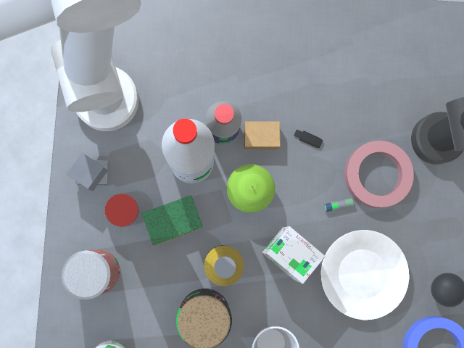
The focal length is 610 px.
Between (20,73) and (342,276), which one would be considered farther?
(20,73)

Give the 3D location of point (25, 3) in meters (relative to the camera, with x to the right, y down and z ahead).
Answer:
(-0.199, -0.163, 0.585)

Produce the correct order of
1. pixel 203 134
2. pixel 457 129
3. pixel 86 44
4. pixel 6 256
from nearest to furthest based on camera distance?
pixel 86 44 → pixel 203 134 → pixel 457 129 → pixel 6 256

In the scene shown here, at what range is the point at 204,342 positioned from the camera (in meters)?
0.92

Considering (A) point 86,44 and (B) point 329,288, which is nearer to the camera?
(A) point 86,44

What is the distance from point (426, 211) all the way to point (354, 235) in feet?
0.46

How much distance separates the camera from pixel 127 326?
1027 mm

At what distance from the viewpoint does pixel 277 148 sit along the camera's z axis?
1053mm

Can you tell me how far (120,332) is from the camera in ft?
3.37

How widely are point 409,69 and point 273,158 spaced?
294mm

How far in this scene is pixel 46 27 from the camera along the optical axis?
1.94 meters

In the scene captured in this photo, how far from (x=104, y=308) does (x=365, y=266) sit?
0.45 m

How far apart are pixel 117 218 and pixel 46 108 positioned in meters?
1.00

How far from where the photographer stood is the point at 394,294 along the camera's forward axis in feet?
3.40

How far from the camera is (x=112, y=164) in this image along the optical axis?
41.59 inches

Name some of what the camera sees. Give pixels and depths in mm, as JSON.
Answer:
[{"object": "can", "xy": [90, 273], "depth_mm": 927}, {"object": "cap", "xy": [121, 210], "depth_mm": 1032}]

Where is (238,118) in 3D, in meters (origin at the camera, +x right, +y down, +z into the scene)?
(0.011, -0.088, 0.973)

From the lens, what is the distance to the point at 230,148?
1.07 meters
